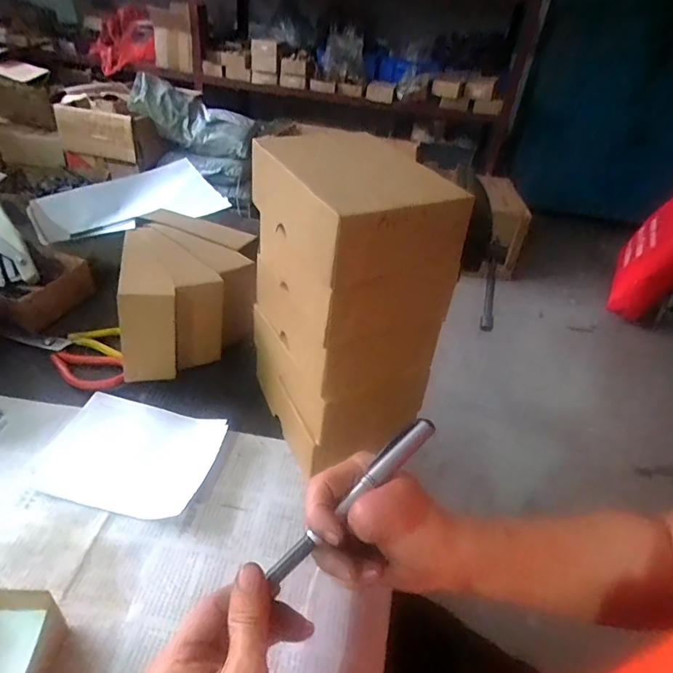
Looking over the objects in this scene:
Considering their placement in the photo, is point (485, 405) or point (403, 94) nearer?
point (485, 405)

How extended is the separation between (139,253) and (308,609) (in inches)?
15.57

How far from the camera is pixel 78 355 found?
1.901 feet

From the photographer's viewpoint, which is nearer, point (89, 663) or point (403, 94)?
point (89, 663)

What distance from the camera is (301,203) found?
353 mm

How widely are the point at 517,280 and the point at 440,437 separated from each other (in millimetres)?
1391

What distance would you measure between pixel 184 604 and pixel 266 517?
0.095 metres

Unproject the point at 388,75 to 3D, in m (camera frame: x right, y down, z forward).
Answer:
(0.241, -1.208, 2.219)

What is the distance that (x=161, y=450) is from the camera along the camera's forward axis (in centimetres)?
48.7

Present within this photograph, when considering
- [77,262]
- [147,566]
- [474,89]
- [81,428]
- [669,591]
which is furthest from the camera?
[474,89]

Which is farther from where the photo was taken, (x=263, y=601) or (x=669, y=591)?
(x=669, y=591)

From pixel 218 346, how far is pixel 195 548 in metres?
0.235

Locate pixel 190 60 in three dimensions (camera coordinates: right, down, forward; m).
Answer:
(-0.662, -1.252, 2.173)

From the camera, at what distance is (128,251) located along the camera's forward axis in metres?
0.528

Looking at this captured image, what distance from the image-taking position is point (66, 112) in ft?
6.082

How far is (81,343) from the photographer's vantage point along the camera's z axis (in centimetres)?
59.7

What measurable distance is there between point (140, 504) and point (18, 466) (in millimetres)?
131

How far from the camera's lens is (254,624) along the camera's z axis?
25.9cm

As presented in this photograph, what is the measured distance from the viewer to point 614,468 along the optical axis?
1.312m

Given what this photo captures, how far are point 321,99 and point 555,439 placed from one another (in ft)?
5.462

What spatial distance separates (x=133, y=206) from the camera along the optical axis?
0.796 metres

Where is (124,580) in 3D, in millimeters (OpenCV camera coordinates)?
(-171, 197, 387)

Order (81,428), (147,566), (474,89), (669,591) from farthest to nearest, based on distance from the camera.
(474,89)
(81,428)
(147,566)
(669,591)
